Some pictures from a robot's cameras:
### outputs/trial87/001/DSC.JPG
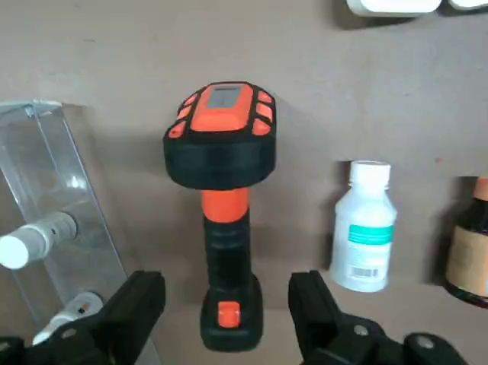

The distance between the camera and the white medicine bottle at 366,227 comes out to 0.219 m.
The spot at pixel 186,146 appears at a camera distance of 0.161 m.
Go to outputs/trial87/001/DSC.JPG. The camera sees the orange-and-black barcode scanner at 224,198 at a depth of 0.180 m.
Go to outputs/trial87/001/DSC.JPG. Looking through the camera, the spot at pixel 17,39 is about 0.243 m away.
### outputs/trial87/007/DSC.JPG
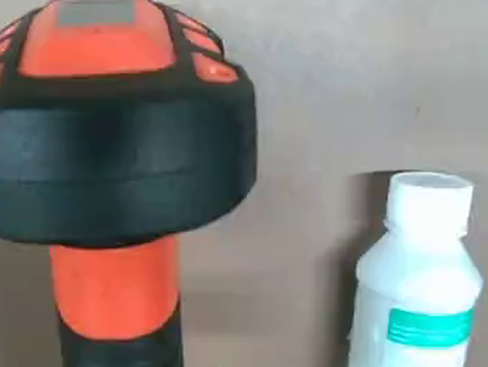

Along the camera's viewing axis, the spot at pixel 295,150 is 0.229 m out.
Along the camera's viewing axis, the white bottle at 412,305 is 0.209 m out.
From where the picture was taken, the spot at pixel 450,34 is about 0.226 m away.
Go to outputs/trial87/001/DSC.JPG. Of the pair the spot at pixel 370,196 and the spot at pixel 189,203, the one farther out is the spot at pixel 189,203.
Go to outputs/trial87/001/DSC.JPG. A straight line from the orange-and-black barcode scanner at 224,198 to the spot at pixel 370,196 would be 0.116 m long.
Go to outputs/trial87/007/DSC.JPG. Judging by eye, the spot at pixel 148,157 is 0.081 m from the camera.
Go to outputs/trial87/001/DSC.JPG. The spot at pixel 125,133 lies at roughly 0.255 m from the camera.
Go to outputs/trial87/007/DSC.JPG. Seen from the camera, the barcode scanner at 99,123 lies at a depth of 0.079 m.
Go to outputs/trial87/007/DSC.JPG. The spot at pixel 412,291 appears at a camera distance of 0.209 m.
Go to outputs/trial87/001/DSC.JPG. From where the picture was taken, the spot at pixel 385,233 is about 0.219 m away.
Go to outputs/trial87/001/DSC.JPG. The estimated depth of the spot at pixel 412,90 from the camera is 0.235 m.
